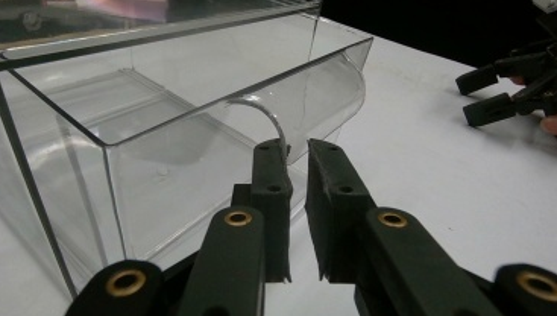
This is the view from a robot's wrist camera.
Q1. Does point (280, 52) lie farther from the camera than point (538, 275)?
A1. Yes

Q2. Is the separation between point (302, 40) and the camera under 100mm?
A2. No

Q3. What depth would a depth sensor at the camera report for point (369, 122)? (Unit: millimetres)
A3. 319

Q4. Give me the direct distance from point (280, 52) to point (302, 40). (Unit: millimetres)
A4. 17

